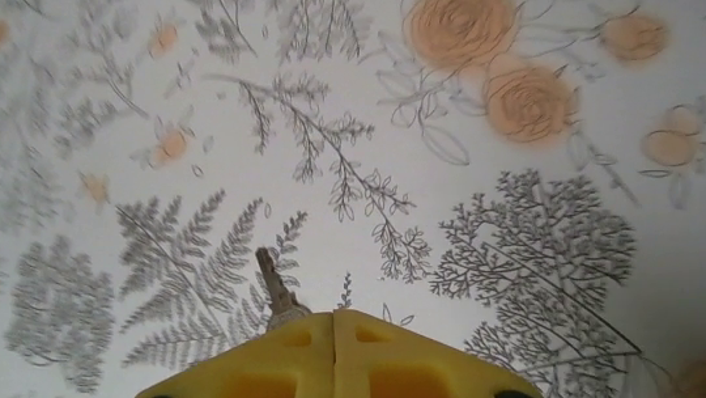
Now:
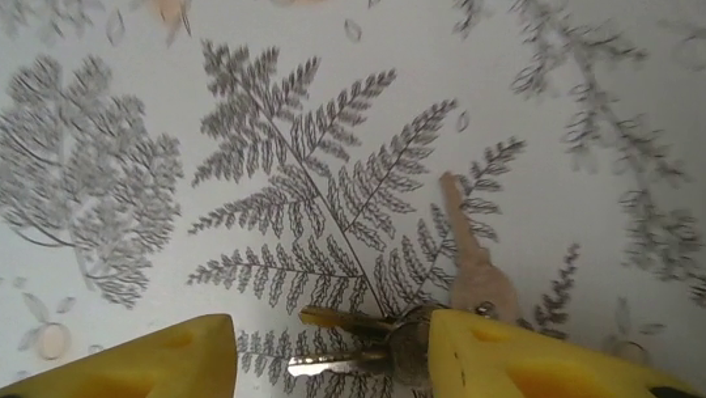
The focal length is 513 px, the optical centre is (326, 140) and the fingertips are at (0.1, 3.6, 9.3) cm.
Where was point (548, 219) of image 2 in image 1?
[328, 261]
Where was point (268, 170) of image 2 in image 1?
[160, 278]
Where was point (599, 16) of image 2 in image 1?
[340, 111]
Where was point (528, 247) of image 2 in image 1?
[319, 285]
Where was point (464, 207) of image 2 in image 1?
[276, 268]
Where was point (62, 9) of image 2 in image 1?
[41, 210]
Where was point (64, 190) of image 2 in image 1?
[51, 325]
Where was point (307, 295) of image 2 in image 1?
[191, 355]
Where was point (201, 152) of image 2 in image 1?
[122, 277]
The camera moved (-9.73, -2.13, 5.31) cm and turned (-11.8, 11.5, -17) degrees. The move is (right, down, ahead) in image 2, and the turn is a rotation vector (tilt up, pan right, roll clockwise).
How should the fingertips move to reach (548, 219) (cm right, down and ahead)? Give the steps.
Match in image 1: (328, 261)
Lens distortion: small
With the camera's turn undone = (328, 261) rotated by (11.8, -11.5, 17) degrees = (206, 136)
Parallax in x = 206 − 548 = -342 px
Pixels from centre = 206 − 326 = -120 px
Depth = (focal length × move right − pixels from centre × move ahead) ÷ parallax = (513 × (-9.73) − (-120) × 5.31) ÷ (-342) = (-4991.49 − (-637.2)) ÷ (-342) = -4354.29 ÷ (-342) = 12.7 cm
Right of the camera = (x − centre x) × depth ÷ focal length = (548 − 326) × 12.7 ÷ 513 = 5.5 cm
Down from the camera = (y − centre y) × depth ÷ focal length = (219 − 140) × 12.7 ÷ 513 = 2.0 cm
From the fingertips = (right, down, depth) − fingertips = (5.5, 2.0, 12.7) − (0.1, 3.6, 9.3) = (5.4, -1.6, 3.4) cm
Between the fingers? no
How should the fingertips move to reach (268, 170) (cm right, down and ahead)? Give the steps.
Match in image 1: (160, 278)
Lens distortion: small
With the camera's turn undone = (160, 278) rotated by (11.8, -11.5, 17) degrees = (23, 105)
Parallax in x = 23 − 268 = -245 px
Pixels from centre = 23 − 326 = -303 px
Depth = (focal length × move right − pixels from centre × move ahead) ÷ parallax = (513 × (-9.73) − (-303) × 5.31) ÷ (-245) = (-4991.49 − (-1608.93)) ÷ (-245) = -3382.56 ÷ (-245) = 13.8 cm
Right of the camera = (x − centre x) × depth ÷ focal length = (268 − 326) × 13.8 ÷ 513 = -1.6 cm
Down from the camera = (y − centre y) × depth ÷ focal length = (170 − 140) × 13.8 ÷ 513 = 0.8 cm
From the fingertips = (right, down, depth) − fingertips = (-1.6, 0.8, 13.8) − (0.1, 3.6, 9.3) = (-1.7, -2.8, 4.5) cm
Between the fingers? no
